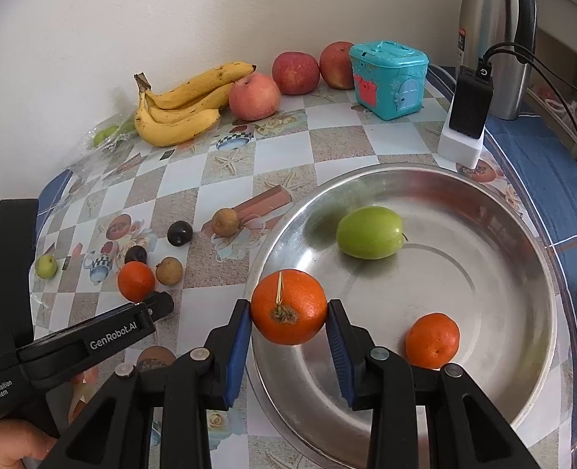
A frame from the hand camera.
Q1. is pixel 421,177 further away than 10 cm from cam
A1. Yes

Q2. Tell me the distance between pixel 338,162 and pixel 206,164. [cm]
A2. Approx. 16.1 cm

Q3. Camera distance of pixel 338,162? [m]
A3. Approx. 0.251 m

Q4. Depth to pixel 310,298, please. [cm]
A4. Approx. 10.8 cm

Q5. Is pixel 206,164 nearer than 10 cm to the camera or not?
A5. No

